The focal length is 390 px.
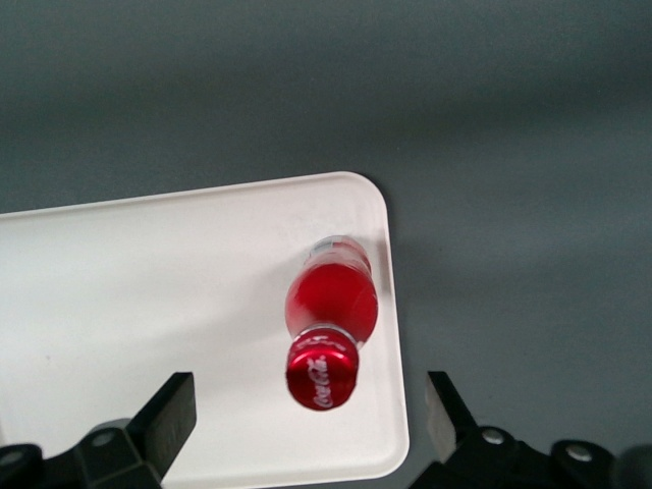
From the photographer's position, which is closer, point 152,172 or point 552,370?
point 152,172

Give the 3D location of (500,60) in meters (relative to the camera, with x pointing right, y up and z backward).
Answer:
(0.129, 0.140, -0.296)

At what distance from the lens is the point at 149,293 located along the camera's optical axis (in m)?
0.327

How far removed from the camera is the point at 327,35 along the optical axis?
0.970ft

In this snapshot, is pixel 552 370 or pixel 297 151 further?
pixel 552 370

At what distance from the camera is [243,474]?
350 millimetres

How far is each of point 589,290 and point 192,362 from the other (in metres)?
0.339

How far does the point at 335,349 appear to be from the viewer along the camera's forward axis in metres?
0.147

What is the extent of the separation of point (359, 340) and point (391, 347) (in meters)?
0.147

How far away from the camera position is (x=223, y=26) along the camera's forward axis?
296mm

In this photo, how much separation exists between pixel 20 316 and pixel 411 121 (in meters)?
0.364

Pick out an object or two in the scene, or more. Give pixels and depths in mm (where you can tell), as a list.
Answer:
- tray (153,295): 327 mm
- bottle (329,320)

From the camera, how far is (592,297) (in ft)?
1.060

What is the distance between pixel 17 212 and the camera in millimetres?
318

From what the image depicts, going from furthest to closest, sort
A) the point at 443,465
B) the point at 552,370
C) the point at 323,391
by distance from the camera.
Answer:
the point at 552,370
the point at 323,391
the point at 443,465

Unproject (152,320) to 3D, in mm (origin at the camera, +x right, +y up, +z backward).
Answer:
(-151, -64, -330)

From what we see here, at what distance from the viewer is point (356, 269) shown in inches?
9.11

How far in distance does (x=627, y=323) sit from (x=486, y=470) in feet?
1.074
